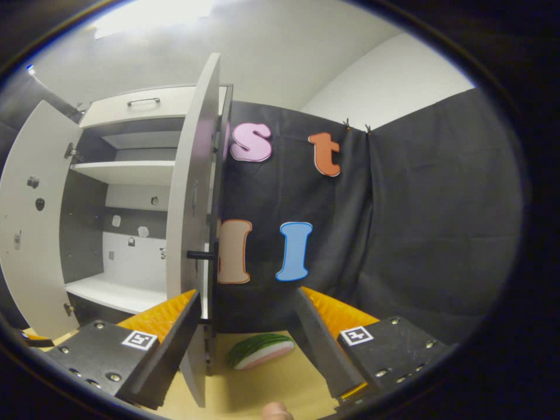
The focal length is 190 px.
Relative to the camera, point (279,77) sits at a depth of 1381 mm.
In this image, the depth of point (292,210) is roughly 840 mm.
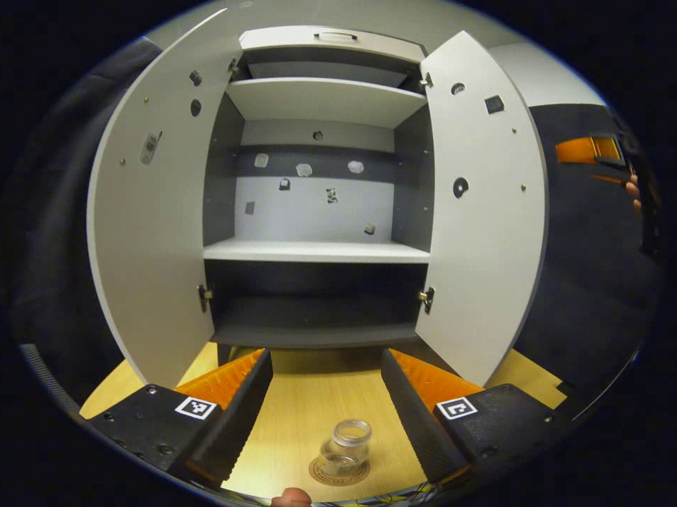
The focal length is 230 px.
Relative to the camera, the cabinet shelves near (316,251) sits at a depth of 431 mm.
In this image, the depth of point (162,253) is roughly 230 mm.
